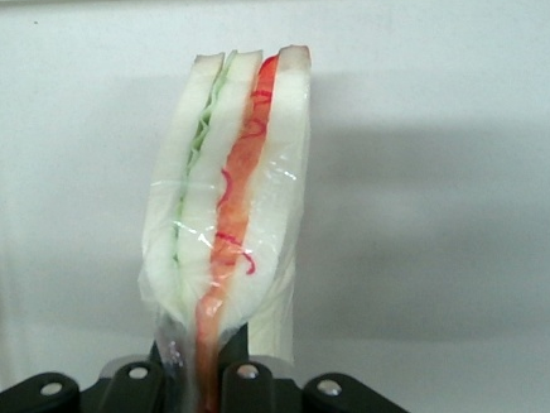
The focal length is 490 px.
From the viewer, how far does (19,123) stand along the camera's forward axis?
25.5cm

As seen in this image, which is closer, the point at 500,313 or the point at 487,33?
the point at 487,33

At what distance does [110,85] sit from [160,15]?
45 millimetres

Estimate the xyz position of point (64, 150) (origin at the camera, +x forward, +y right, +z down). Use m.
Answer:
(0.259, -0.115, -0.030)

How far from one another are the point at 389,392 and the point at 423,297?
0.065 meters

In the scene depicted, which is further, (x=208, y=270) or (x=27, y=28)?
(x=27, y=28)

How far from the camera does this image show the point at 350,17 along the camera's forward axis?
0.238m

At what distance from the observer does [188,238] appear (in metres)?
0.136

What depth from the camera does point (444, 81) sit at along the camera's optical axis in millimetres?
247

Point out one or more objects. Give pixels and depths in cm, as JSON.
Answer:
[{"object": "cream tray", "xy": [444, 183], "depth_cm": 26.4}, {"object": "sandwich", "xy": [231, 209], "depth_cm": 14.0}]

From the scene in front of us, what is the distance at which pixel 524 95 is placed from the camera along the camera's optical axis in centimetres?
24.9

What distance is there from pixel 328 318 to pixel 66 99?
191 millimetres

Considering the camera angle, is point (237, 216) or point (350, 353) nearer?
point (237, 216)

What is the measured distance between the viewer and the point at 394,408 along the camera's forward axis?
0.107 metres

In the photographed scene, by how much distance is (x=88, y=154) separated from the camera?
0.260 meters

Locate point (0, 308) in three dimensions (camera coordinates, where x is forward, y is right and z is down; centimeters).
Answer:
(28.8, -16.6, 6.2)

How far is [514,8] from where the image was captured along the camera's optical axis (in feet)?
0.776

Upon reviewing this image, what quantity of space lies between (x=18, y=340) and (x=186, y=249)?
22.0 cm
